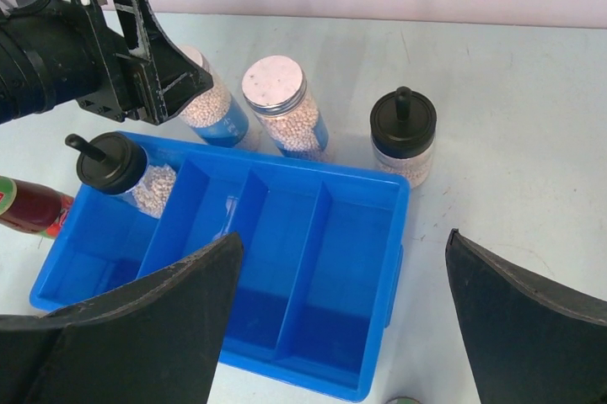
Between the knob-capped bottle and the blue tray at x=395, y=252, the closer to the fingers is the blue tray.
